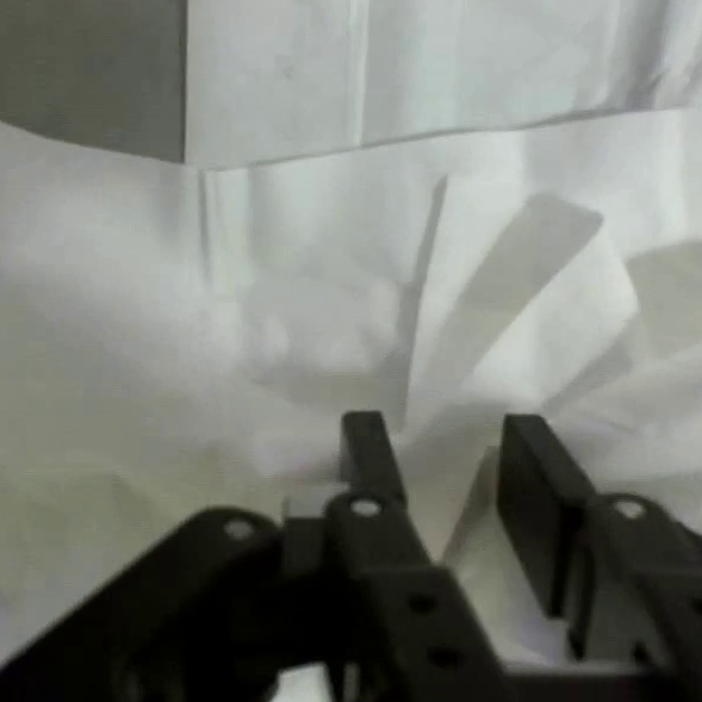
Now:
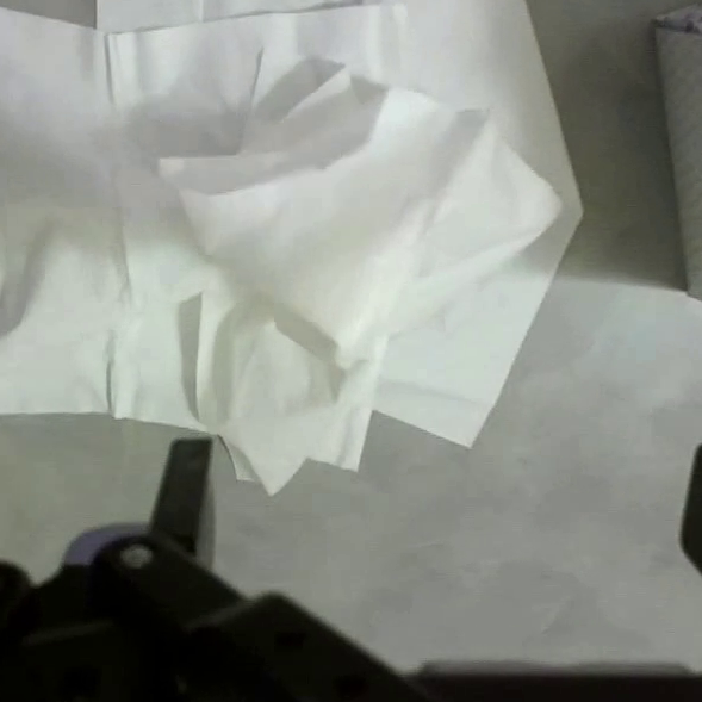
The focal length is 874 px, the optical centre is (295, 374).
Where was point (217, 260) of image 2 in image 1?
hidden
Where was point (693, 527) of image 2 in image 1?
on the gripper
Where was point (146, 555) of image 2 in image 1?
on the gripper
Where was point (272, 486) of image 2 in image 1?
out of view
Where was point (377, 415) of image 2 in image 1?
out of view
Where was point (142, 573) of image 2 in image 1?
on the gripper
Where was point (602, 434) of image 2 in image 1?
out of view
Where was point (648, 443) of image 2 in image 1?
out of view
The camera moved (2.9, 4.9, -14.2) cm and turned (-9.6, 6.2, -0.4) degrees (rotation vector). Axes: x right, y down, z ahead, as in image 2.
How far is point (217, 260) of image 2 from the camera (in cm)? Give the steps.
In image 1: hidden, so can't triangulate
Estimated depth ≈ 33.0 cm
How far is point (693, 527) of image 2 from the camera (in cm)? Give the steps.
In image 1: it moves with the camera, so can't triangulate
Estimated depth ≈ 15.7 cm
